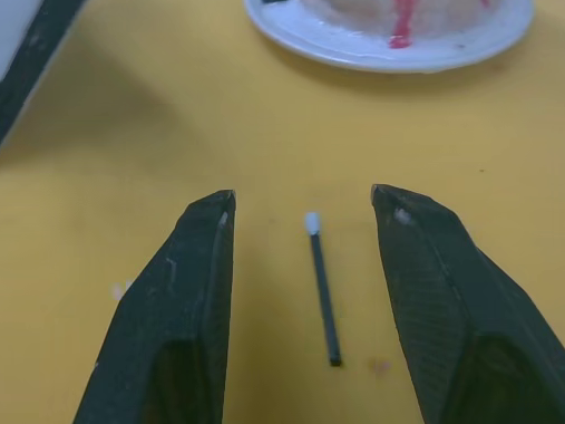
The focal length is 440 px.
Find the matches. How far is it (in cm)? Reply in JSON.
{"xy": [323, 282], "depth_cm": 11.0}
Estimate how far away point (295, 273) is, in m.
0.112
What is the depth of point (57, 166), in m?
0.141
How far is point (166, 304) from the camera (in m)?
0.064
